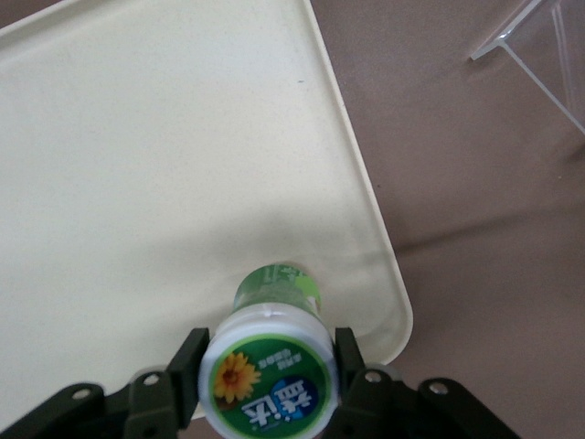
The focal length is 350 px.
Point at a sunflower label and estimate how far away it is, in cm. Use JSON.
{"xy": [275, 400], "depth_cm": 12.8}
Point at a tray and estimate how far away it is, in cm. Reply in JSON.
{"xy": [181, 155], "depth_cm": 21.9}
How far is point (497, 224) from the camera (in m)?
0.212
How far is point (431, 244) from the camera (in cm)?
21.7
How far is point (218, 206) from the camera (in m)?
0.222
